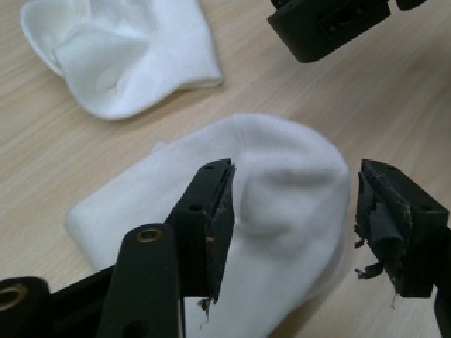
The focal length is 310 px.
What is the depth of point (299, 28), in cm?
11.3
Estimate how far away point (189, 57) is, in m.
0.168
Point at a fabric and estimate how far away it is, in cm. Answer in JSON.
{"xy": [128, 48], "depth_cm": 16.1}
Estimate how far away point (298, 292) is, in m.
0.111
